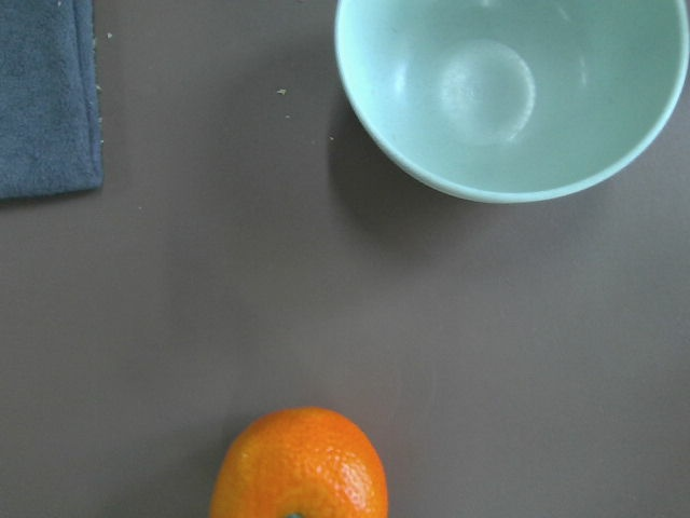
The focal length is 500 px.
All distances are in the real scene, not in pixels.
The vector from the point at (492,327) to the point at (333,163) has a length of 0.111 metres.
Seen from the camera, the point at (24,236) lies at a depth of 0.254 metres.
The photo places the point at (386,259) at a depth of 0.243 metres.
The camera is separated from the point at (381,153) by 0.248 metres.
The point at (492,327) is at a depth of 0.237 metres.
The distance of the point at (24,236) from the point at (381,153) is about 0.186 metres.
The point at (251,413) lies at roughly 0.238 metres from the camera.
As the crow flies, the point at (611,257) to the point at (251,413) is 0.187 metres.
